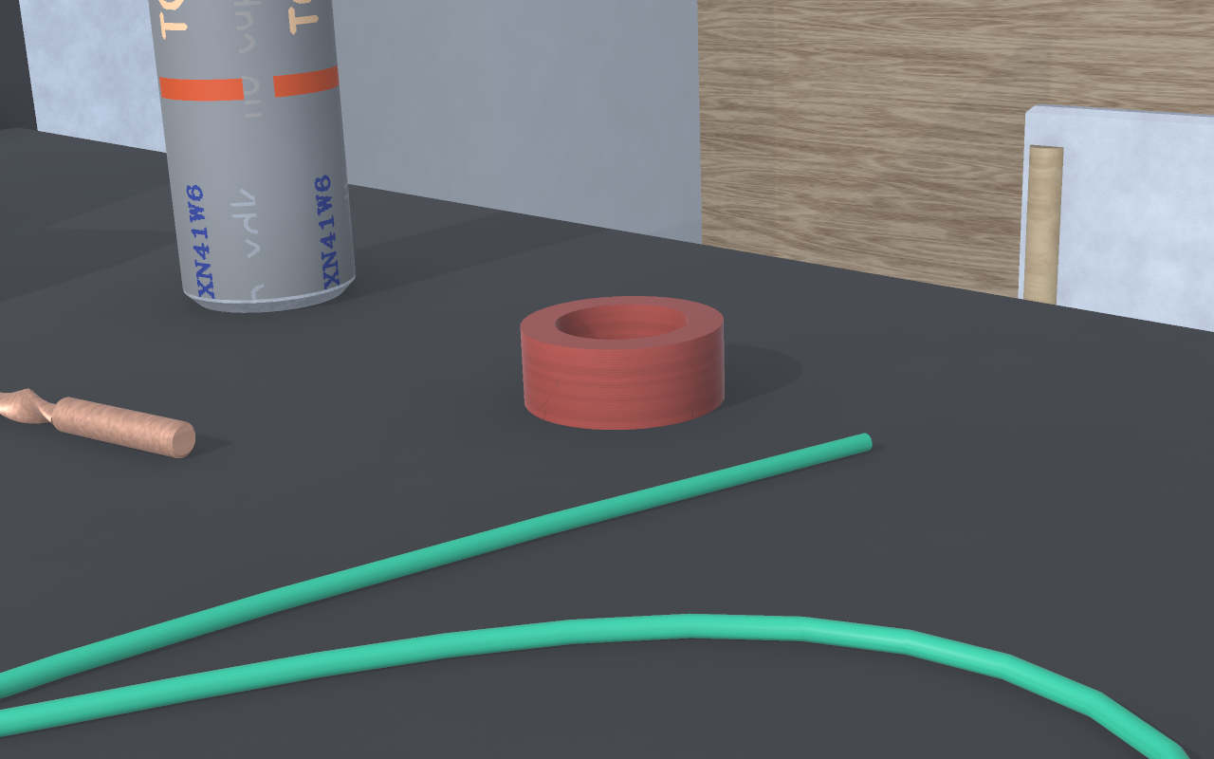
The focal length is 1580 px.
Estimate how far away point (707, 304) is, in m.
0.47
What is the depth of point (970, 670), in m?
0.24
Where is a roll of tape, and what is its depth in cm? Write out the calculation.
Pixel: (623, 368)
Endpoints: (523, 365), (724, 360)
Size in pixels = sqrt((724 - 523)^2 + (365 - 360)^2) = 201 px
True size: about 4.7 cm
Distance = focal length * true size / size in pixels = 1580 * 4.7 / 201 = 36.9 cm
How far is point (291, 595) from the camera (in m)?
0.27
